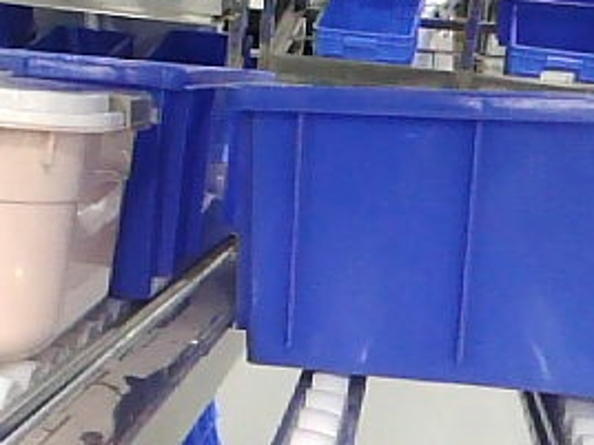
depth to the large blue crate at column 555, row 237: 24.6in
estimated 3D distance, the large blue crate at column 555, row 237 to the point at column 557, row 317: 1.8in
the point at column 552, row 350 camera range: 25.3in
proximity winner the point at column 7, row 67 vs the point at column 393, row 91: the point at column 393, row 91
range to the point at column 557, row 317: 25.1in
